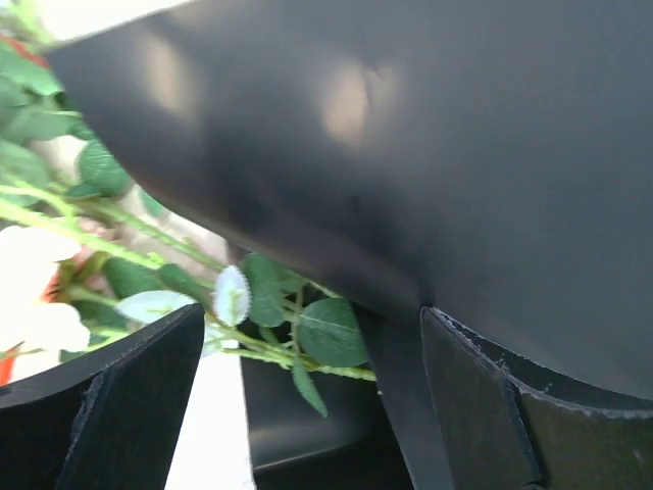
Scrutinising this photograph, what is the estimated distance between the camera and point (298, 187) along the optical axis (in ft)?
0.457

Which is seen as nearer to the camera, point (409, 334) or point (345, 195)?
point (345, 195)

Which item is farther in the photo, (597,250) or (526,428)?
(597,250)

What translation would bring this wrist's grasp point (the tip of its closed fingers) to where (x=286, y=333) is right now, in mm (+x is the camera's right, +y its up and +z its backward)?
(-17, -21, -64)

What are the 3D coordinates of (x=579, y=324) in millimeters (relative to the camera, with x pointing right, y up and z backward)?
(98, -30, -157)

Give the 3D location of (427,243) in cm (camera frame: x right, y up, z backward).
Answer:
(3.5, 0.2, -14.7)

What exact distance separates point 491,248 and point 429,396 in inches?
2.78

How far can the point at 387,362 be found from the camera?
0.172m

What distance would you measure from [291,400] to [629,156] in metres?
0.213

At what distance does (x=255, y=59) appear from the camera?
0.129 m

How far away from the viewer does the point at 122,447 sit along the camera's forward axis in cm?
9.0

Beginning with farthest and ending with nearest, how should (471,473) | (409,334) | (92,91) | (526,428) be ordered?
(409,334) > (92,91) > (471,473) > (526,428)

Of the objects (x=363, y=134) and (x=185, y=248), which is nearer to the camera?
(x=363, y=134)

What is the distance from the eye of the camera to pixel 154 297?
0.197 meters

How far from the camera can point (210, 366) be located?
0.823 feet

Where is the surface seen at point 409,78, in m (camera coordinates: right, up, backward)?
(0.026, 0.058, -0.135)

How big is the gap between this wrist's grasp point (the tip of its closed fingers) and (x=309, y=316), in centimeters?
4.3

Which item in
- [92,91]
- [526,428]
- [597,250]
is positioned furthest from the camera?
[597,250]

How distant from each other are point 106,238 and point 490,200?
0.655ft

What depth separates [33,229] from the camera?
0.644ft

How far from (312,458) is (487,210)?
0.194 metres

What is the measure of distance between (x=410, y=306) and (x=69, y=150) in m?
0.220

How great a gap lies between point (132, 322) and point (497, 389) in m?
0.184

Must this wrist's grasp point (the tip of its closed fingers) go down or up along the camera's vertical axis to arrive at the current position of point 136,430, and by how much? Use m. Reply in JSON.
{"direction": "down", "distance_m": 0.020}

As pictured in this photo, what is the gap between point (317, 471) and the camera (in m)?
0.243

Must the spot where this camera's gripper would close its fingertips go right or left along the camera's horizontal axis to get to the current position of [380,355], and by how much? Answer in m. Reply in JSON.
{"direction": "right", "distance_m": 0.029}

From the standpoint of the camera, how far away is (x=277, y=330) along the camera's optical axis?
0.213m
